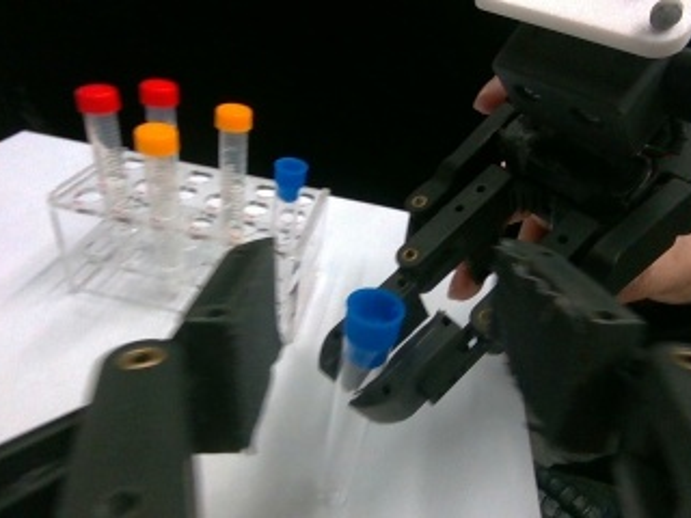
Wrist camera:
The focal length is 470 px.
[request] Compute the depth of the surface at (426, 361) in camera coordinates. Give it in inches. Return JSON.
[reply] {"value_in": 5.5}
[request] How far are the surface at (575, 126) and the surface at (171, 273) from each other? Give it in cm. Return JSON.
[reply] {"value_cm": 24.3}
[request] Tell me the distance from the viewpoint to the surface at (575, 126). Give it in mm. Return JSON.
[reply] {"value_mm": 149}
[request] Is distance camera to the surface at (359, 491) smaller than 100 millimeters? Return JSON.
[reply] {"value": false}
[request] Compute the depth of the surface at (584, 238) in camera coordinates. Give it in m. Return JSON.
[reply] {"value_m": 0.142}
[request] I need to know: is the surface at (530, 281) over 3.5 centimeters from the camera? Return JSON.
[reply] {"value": true}
